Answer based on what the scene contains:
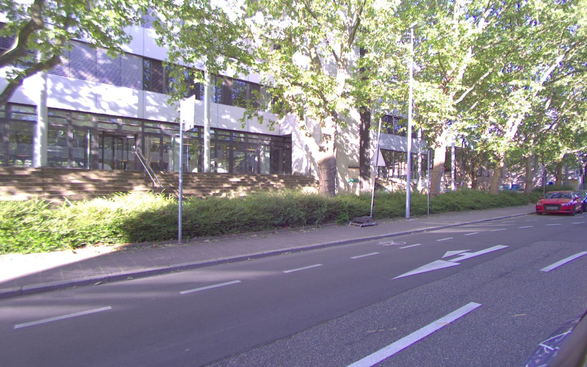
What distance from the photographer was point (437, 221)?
45.4 ft

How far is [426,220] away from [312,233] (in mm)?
6729

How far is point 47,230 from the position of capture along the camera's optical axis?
6.69m

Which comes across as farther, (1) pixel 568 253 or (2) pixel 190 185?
(2) pixel 190 185

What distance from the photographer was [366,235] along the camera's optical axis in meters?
10.2

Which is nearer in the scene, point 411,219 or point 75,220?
point 75,220

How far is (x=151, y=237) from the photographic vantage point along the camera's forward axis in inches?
314

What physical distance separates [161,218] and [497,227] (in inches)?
474

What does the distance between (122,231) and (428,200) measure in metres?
14.7

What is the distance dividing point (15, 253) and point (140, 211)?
2540 mm

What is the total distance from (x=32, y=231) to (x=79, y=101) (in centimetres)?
1401

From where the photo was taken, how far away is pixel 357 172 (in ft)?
82.7

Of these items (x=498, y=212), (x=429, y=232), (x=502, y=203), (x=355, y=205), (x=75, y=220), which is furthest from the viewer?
(x=502, y=203)

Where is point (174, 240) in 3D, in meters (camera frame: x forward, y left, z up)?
(8.19, 3.02, -1.38)

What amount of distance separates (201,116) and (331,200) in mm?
13705

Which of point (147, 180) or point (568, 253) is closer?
point (568, 253)

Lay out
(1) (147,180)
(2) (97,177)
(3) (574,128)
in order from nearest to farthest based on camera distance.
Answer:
(2) (97,177) → (1) (147,180) → (3) (574,128)

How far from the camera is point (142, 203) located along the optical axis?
884cm

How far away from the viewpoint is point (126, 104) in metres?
19.2

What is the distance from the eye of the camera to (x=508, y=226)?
41.3 ft

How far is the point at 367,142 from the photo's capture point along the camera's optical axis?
26.1 metres

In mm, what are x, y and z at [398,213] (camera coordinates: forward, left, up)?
(14804, -4747, -1323)

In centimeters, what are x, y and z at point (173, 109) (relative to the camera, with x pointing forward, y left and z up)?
(2098, 781, 460)
